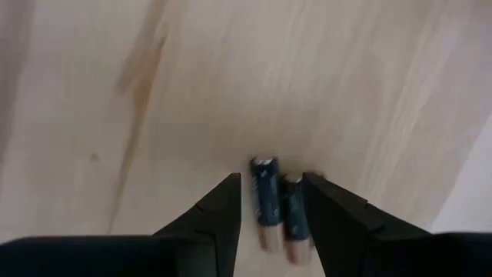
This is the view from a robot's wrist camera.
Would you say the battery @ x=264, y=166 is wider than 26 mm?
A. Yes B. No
B
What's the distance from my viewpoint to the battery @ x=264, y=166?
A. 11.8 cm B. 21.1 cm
A
